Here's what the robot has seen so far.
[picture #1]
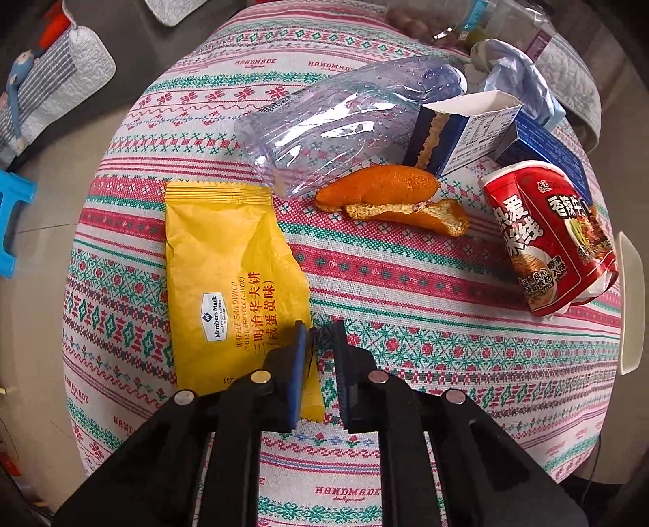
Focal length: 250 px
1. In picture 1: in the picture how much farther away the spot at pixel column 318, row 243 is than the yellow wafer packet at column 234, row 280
0.020 m
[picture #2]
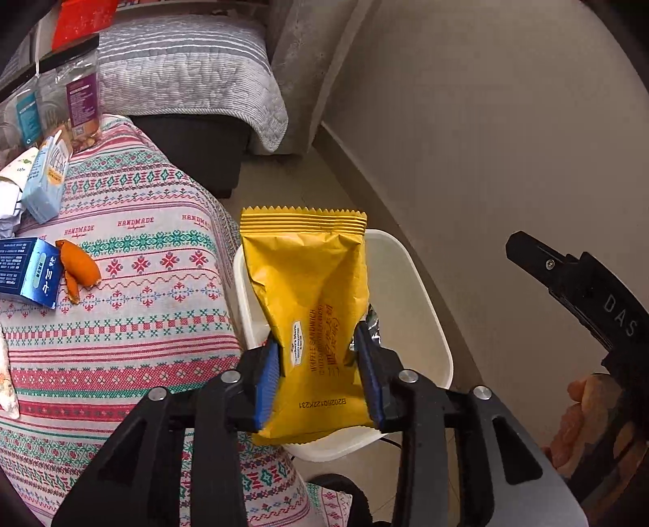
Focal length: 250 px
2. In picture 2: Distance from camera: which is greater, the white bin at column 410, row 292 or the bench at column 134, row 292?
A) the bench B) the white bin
B)
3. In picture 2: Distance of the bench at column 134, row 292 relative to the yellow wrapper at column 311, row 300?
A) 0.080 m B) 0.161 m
B)
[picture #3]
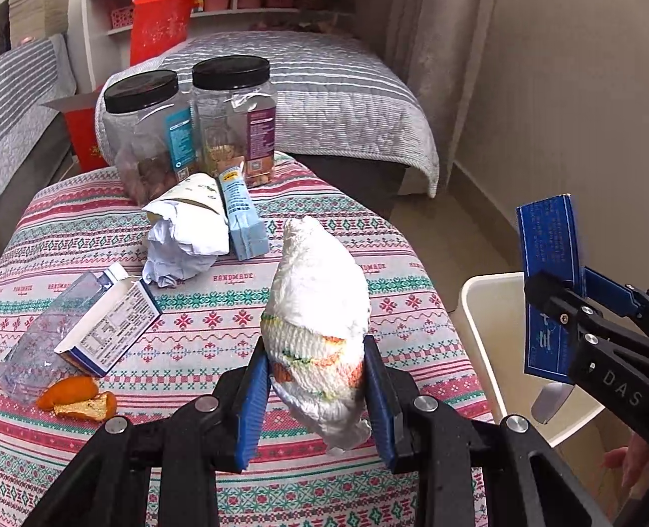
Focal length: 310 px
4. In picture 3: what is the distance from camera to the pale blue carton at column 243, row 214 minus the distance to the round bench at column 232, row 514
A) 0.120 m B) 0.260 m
A)
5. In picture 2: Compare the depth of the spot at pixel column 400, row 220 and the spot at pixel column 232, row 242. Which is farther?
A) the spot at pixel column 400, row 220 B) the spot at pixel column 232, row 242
A)
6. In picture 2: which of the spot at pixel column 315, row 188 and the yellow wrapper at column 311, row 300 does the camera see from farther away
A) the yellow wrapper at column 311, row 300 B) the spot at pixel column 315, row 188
B)
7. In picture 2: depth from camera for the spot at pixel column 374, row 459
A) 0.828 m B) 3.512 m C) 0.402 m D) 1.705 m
C)
